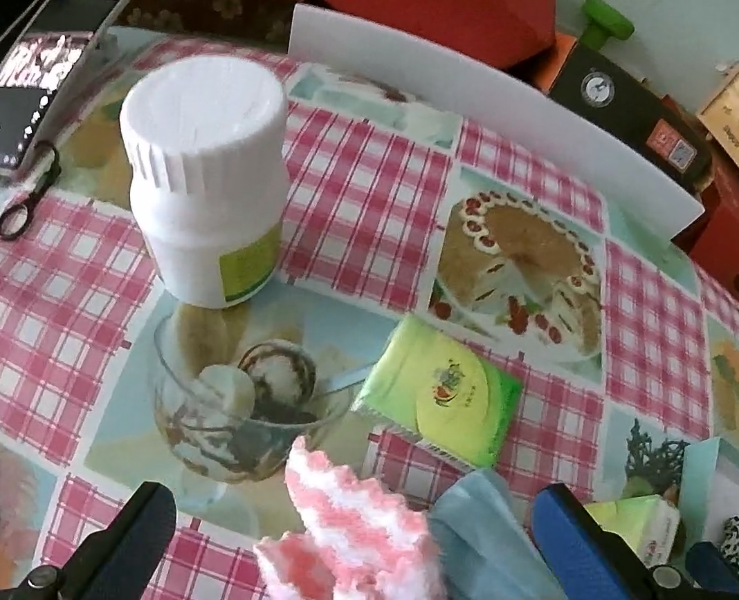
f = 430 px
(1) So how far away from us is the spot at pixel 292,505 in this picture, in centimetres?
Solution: 15.4 cm.
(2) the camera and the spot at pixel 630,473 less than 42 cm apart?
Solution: Yes.
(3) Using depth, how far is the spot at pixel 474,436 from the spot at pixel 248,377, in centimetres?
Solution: 9.9 cm.
